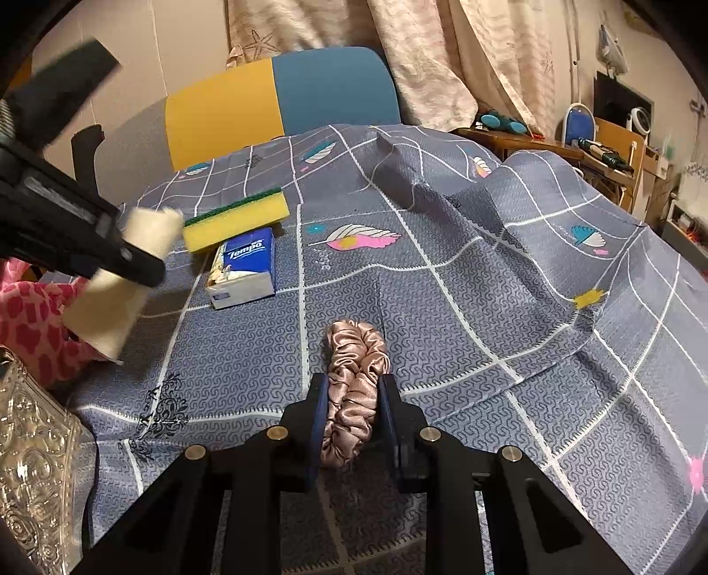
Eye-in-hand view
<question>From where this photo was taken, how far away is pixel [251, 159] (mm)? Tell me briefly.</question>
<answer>Pixel [251, 159] is at a depth of 551 millimeters.</answer>
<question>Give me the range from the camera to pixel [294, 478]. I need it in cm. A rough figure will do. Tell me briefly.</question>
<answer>The estimated depth of pixel [294, 478] from the camera is 6 centimeters.</answer>
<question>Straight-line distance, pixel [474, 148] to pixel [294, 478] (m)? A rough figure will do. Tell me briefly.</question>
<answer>The distance from pixel [474, 148] to pixel [294, 478] is 0.58 meters.</answer>
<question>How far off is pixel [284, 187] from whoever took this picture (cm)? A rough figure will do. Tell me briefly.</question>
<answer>From where the picture was taken, pixel [284, 187] is about 42 centimeters away.</answer>
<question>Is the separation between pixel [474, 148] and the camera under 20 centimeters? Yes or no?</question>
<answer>no</answer>
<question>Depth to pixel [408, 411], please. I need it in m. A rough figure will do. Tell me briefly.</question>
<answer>Pixel [408, 411] lies at roughly 0.09 meters from the camera.</answer>
